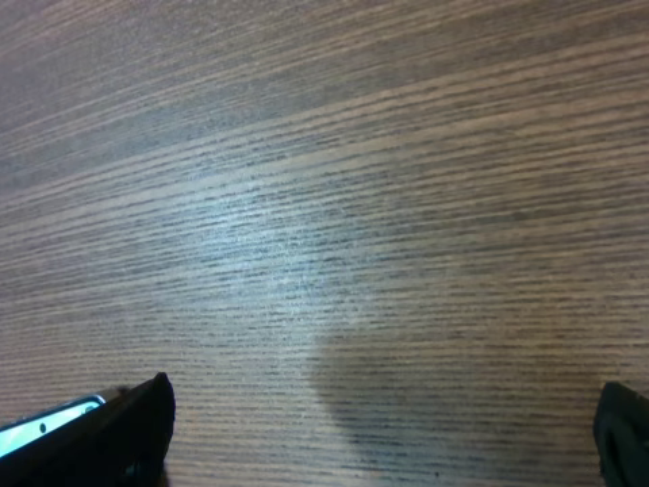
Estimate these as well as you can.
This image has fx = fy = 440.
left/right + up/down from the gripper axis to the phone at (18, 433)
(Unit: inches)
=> left 5.2 inches; down 2.3 inches
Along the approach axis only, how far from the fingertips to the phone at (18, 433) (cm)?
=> 4.2 centimetres
